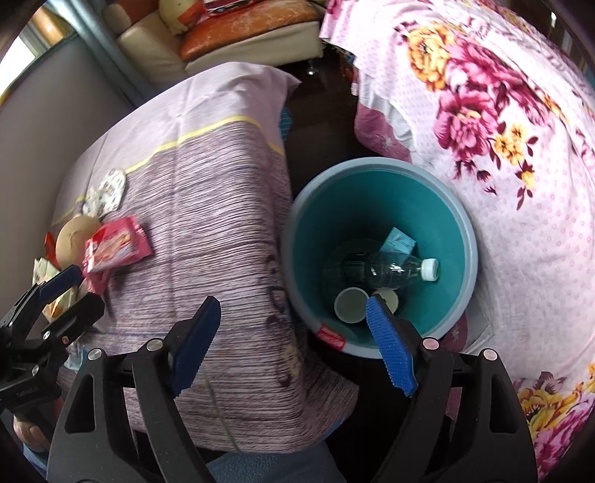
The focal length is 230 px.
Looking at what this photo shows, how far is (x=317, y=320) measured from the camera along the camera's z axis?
22.4 cm

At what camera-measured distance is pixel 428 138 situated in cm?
28.6

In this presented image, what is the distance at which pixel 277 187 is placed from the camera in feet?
0.973

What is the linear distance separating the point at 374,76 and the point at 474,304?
464mm

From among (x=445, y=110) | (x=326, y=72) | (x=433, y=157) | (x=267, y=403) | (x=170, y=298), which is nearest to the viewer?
(x=267, y=403)

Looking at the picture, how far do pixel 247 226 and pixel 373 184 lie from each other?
0.601ft

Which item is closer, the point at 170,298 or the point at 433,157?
the point at 170,298

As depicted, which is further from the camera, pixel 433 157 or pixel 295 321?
pixel 433 157

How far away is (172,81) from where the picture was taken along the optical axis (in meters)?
0.765

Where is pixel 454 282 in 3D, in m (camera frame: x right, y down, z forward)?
(0.199, 0.052, 0.227)

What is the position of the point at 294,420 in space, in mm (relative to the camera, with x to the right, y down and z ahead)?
(1, 153, 149)

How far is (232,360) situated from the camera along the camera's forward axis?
17.3cm

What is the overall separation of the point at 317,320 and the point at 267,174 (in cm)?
17.4

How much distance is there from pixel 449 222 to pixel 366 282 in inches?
6.65

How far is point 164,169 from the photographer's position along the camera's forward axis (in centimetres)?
26.0

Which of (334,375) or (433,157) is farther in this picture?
(433,157)

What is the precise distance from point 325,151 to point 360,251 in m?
0.614

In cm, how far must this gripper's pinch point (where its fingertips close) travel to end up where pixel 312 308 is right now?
12.0

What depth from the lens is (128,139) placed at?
1.041 ft

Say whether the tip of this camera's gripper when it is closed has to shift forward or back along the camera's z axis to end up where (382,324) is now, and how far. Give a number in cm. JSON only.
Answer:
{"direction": "back", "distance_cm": 3.7}

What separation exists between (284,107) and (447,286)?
432mm

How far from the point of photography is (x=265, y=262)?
0.200 m

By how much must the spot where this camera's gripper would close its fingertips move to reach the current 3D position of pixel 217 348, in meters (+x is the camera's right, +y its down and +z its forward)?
(-0.069, 0.060, 0.049)

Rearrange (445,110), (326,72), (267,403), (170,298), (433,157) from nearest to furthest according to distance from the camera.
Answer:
1. (267,403)
2. (170,298)
3. (445,110)
4. (433,157)
5. (326,72)

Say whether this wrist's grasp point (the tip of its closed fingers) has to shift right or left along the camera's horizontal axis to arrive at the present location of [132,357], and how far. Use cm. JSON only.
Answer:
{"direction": "left", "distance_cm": 5.8}

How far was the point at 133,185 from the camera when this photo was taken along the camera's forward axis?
0.875 ft

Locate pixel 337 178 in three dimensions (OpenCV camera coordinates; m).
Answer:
(0.054, -0.076, 0.271)
